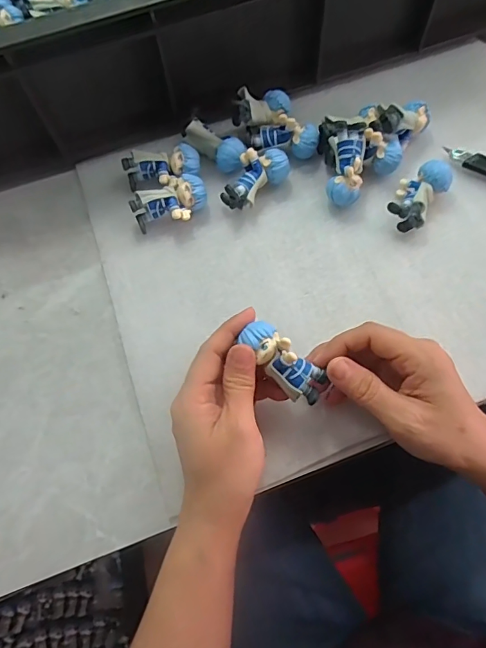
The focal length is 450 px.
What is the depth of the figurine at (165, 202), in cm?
37.2
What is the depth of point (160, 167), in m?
0.368
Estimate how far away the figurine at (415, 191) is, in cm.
36.7
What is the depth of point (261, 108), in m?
0.374
